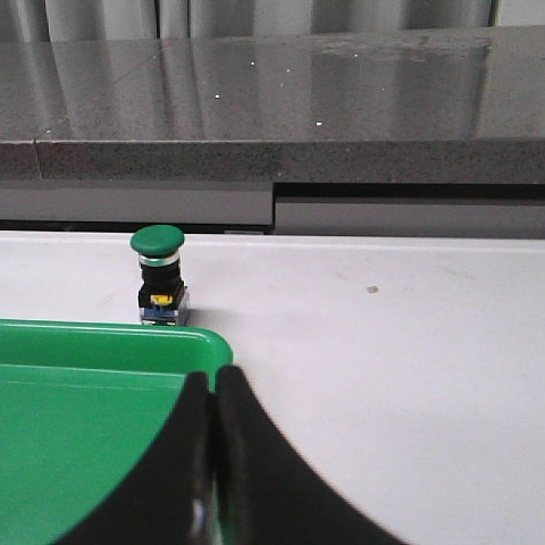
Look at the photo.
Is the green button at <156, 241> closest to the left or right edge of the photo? left
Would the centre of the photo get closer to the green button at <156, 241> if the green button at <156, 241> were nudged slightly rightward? yes
